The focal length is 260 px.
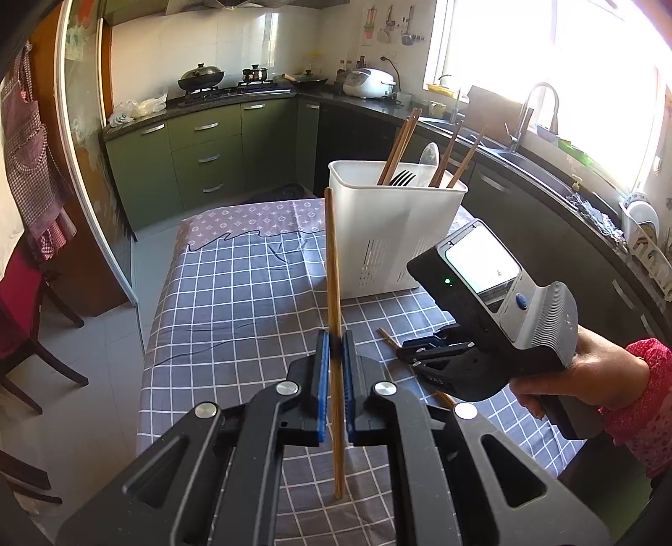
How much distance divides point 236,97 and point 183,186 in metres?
0.66

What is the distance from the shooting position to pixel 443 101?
1.18 metres

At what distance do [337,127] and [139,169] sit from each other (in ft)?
3.97

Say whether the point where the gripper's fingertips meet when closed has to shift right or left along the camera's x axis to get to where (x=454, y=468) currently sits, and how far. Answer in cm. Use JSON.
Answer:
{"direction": "right", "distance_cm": 3.5}

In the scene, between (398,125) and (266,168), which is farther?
(266,168)

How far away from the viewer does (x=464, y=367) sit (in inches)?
6.19

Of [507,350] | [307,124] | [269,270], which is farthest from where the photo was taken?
[307,124]

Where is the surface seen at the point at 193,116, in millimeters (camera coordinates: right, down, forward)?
(-823, -931, 1146)

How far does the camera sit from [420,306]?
0.33 meters

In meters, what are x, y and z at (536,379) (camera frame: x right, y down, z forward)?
(0.130, 0.067, 0.118)

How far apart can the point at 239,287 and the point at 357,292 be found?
6.04 inches

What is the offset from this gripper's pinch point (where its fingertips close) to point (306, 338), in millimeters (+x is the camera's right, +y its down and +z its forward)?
(-30, 36, 152)

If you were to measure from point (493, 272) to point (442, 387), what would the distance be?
93 mm

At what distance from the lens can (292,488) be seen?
0.17 metres

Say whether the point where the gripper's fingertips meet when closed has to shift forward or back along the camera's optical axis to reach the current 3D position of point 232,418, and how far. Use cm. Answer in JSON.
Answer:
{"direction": "back", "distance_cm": 6.0}

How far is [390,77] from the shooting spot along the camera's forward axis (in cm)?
129.9

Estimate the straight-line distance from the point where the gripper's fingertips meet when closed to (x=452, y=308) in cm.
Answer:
8.1

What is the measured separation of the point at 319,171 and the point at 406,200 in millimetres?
1514

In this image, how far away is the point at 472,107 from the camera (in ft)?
3.42

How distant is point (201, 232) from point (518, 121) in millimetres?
1408

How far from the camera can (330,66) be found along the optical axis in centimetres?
155.8

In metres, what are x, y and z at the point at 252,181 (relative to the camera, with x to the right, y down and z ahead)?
(-0.583, -0.676, 1.710)

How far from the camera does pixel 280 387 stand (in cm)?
8.0

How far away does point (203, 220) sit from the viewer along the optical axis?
0.42 m

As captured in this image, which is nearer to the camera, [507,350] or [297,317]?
[507,350]

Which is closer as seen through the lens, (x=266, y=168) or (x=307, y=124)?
(x=307, y=124)

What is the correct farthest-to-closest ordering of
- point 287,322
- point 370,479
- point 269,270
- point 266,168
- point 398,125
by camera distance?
point 266,168 → point 398,125 → point 269,270 → point 287,322 → point 370,479
